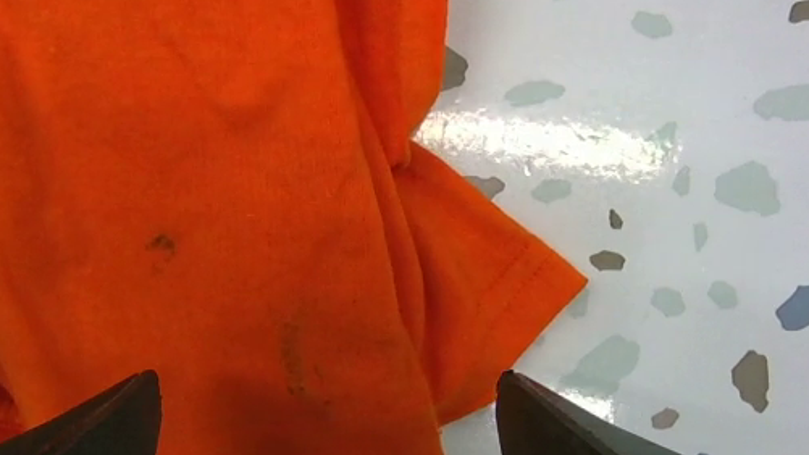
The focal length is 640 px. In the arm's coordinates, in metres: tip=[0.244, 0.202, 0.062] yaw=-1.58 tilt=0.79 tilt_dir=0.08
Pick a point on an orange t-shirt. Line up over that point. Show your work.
Orange t-shirt: at (110, 150)
Where the gripper would land: (333, 376)
Offset right in the picture ≈ -0.058 m
Offset up in the picture ≈ 0.058 m
Picture right, in the arm's axes = (cos(yaw), sin(yaw)) = (cos(-1.58), sin(-1.58)) = (-0.009, -1.000)
Picture up, in the arm's axes = (-sin(yaw), cos(yaw)) = (1.000, -0.009)
Move = offset right × picture right + offset up × picture up = -0.058 × (-0.009, -1.000) + 0.058 × (1.000, -0.009) = (0.059, 0.057) m
Target = tip + move = (0.244, 0.202) + (0.059, 0.057) = (0.303, 0.259) m
Distance to move = √(0.059² + 0.057²) = 0.082 m
Already lined up (within 0.02 m)? 0.082 ≥ 0.02, so no
